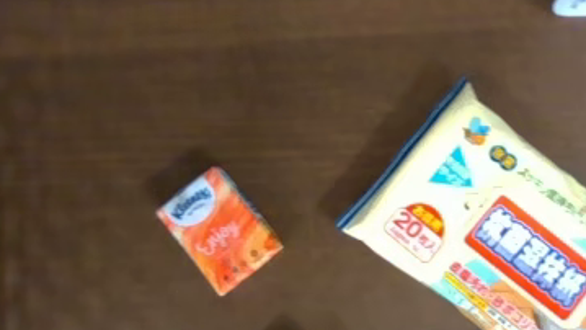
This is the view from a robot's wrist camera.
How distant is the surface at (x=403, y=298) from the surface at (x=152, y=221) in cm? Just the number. 19
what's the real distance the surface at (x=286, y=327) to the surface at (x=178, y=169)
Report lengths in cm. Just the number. 14
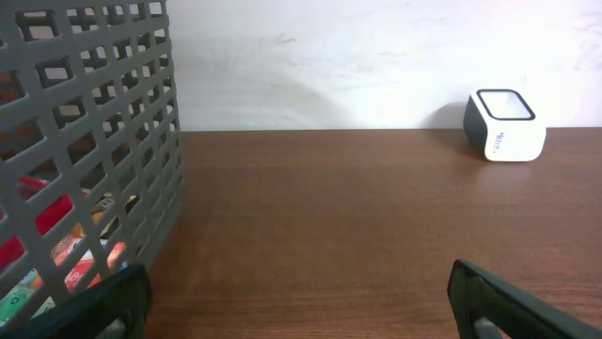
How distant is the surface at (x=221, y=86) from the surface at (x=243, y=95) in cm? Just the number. 4
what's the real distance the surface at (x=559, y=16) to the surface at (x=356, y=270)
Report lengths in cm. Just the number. 57
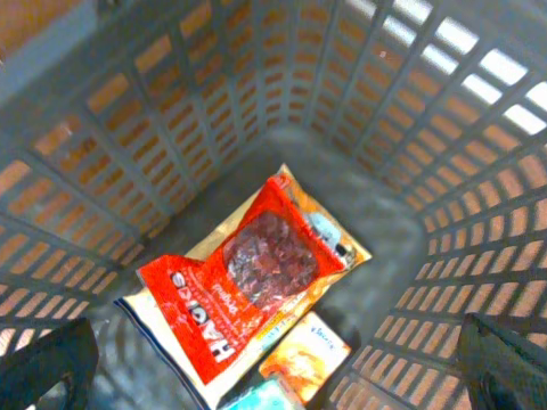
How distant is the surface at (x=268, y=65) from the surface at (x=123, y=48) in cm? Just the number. 16
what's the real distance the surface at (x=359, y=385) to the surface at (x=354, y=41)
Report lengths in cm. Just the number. 28
